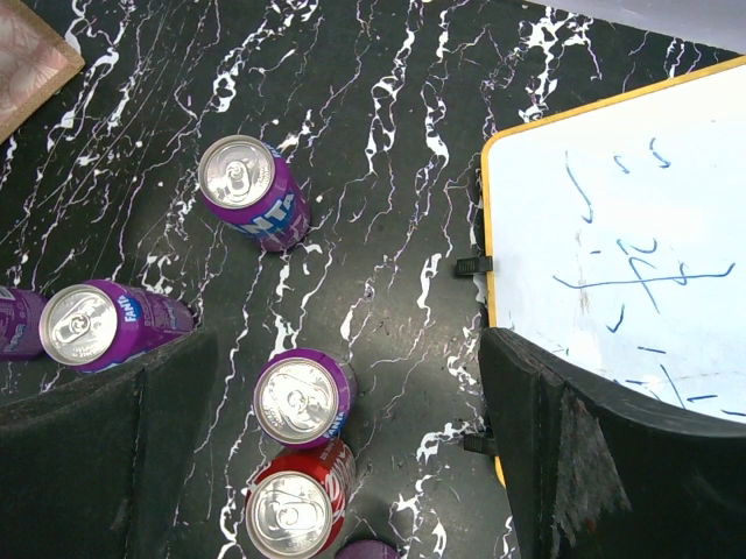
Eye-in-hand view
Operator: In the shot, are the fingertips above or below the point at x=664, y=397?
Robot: above
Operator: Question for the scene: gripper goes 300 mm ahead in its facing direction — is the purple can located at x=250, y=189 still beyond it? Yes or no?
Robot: no
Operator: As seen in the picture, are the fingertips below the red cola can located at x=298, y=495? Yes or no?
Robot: no
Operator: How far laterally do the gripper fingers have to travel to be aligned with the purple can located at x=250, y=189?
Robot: 74 mm left
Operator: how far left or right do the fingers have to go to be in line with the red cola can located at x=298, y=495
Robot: 38 mm left
